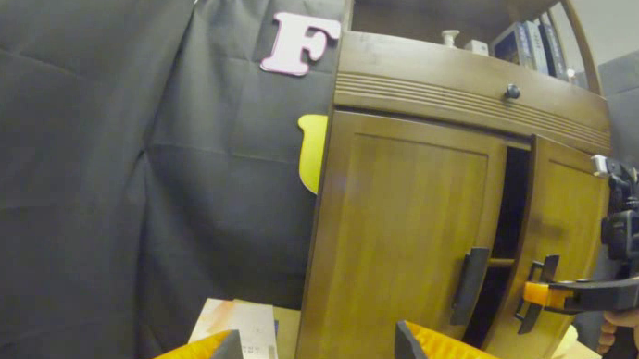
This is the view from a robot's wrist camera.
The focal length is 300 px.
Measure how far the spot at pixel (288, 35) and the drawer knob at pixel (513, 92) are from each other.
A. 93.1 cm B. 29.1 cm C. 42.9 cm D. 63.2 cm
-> A
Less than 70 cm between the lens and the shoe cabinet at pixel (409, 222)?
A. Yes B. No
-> A
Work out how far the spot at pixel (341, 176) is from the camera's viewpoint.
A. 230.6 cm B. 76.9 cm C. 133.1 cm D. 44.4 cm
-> D
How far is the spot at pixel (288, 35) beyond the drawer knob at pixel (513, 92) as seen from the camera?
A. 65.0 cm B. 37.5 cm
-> A
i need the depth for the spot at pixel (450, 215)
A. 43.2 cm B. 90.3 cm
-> A
